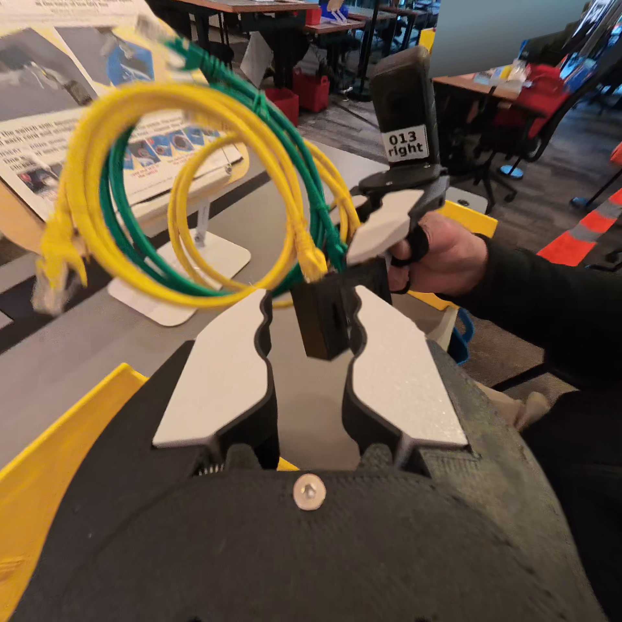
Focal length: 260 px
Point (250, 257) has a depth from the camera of 54.3 cm.
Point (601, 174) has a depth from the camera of 284.2 cm.
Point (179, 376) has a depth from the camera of 7.7 cm.
